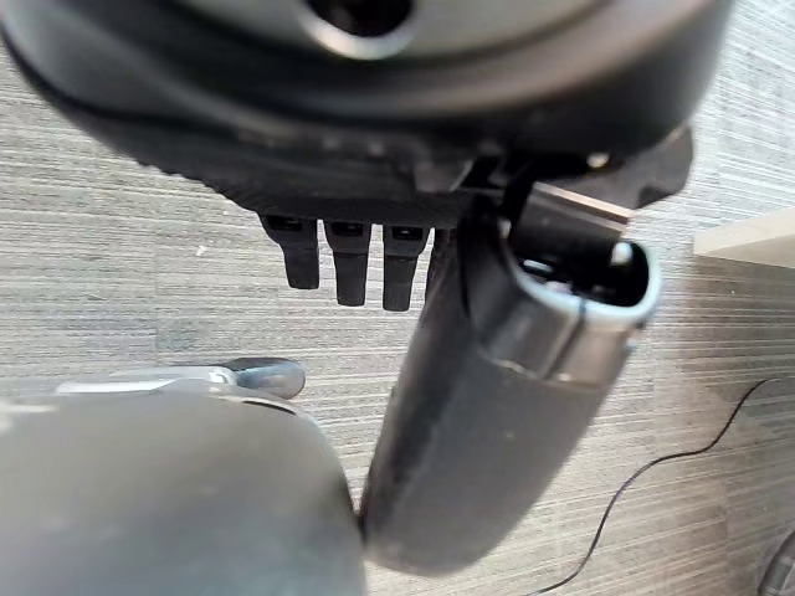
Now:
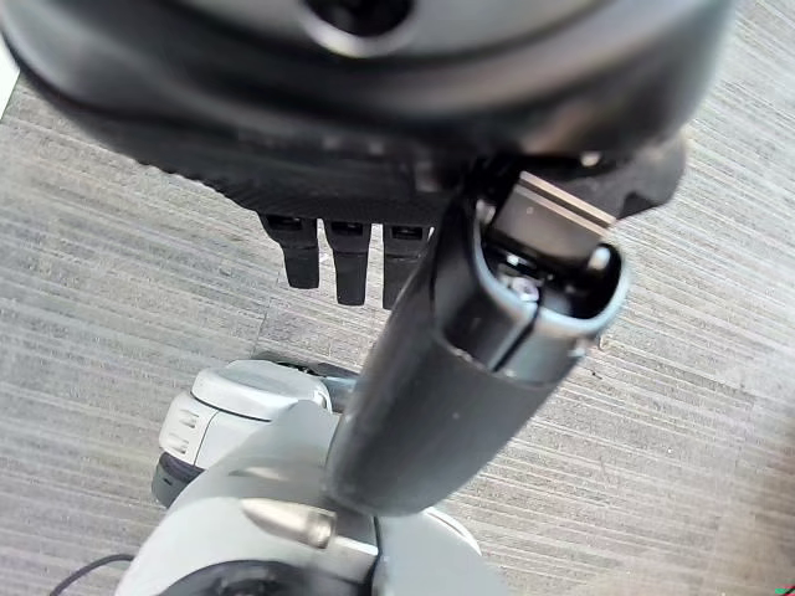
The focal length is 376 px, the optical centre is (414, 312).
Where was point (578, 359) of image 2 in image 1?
on the gripper
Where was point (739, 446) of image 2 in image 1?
[674, 308]
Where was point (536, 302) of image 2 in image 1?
moved
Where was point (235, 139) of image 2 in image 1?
on the gripper
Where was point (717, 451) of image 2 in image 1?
[657, 319]
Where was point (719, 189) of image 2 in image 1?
hidden
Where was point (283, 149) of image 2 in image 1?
on the gripper
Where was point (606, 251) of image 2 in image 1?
on the gripper
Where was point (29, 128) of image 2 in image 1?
out of view
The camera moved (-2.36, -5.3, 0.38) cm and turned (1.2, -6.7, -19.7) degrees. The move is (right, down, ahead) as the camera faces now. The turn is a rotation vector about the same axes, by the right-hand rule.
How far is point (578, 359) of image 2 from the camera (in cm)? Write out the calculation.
Same point in image 1: it moves with the camera, so can't triangulate
Depth ≈ 6.2 cm
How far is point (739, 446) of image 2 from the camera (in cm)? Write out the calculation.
Same point in image 1: (674, 308)
Lens distortion: small
Corrected for the turn = (674, 308) rotated by (-1.2, 6.7, 19.7) degrees = (728, 420)
Disparity in y = 420 - 446 = -26 px
Pixels from centre = 420 - 312 = 108 px
Depth = (focal length * move down - pixels from centre * move ahead) / disparity = (376 * (-5.3) - 108 * 0.38) / (-26) = (-1992.8 - 41.04) / (-26) = -2033.84 / (-26) = 78.2 cm
